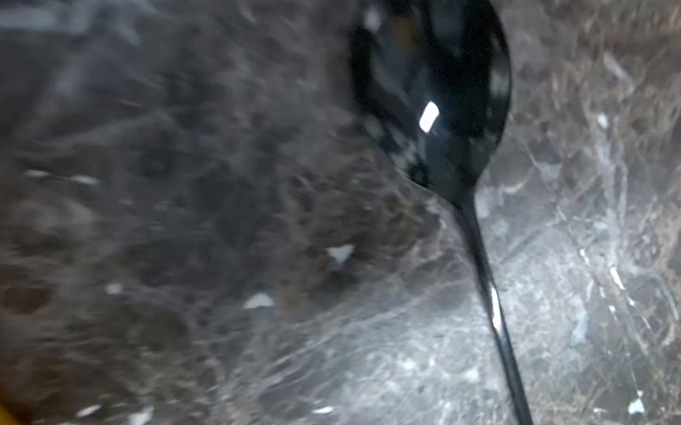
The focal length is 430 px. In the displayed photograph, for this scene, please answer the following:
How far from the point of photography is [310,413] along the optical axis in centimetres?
14.2

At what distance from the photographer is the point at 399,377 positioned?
0.135 m

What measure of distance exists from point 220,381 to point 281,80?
0.291ft

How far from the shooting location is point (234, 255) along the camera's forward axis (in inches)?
5.23

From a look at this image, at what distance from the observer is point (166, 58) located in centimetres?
12.3

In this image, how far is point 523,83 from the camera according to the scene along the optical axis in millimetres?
111

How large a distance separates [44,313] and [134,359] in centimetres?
2.7

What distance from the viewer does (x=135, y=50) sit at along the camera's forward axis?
124mm

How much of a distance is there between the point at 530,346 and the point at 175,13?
0.436 ft

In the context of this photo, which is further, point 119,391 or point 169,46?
point 119,391

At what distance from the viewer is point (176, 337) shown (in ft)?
0.463

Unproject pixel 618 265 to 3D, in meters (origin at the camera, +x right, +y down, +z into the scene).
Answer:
(0.086, 0.015, 0.117)

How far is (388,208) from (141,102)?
69 millimetres

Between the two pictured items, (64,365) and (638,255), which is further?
(64,365)

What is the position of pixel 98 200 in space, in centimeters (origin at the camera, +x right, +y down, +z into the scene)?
(-6.4, -0.2, 13.4)

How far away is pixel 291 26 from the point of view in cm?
11.7

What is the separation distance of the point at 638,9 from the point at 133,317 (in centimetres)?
16.5

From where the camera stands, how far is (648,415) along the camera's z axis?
0.127 meters

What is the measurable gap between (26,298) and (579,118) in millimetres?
166

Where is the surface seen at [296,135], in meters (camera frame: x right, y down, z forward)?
(-0.011, -0.019, 0.123)
